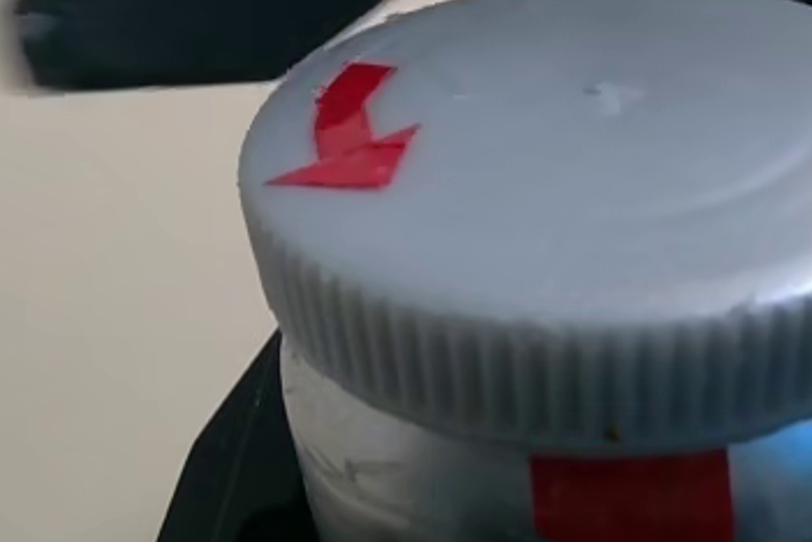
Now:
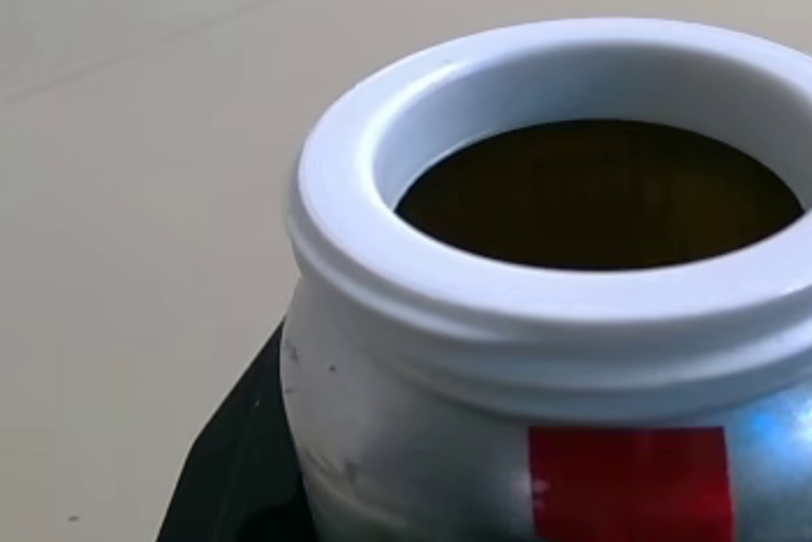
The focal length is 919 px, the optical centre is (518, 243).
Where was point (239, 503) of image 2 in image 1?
on the gripper
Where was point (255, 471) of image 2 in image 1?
on the gripper
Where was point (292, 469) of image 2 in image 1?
on the gripper
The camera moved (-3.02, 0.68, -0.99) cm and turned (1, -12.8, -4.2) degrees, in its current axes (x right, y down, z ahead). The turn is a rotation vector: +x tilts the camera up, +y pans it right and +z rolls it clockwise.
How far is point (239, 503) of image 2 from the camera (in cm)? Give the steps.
In image 1: it moves with the camera, so can't triangulate
Depth by eye ≈ 8.1 cm
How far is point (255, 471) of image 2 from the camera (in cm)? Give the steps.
In image 1: it moves with the camera, so can't triangulate
Depth by eye ≈ 8.4 cm
